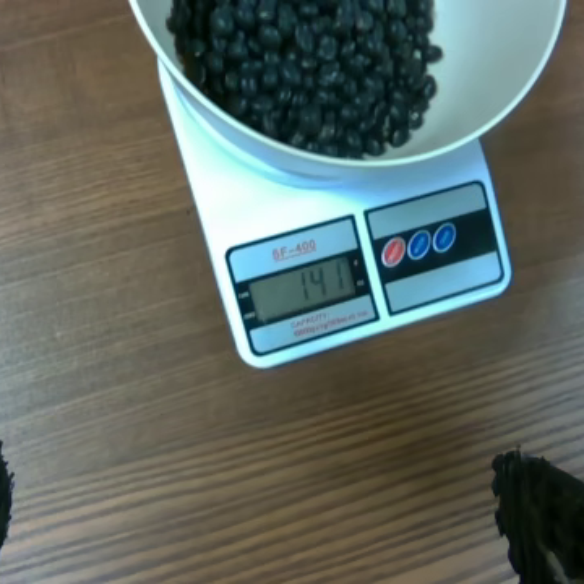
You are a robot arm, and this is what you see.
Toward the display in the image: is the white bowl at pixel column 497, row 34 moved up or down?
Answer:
down
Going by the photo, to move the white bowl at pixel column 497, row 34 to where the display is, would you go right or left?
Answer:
left
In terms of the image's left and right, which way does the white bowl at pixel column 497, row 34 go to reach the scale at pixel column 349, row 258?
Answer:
left
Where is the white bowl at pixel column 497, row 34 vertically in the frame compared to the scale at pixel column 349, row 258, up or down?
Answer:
up
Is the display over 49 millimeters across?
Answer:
nope
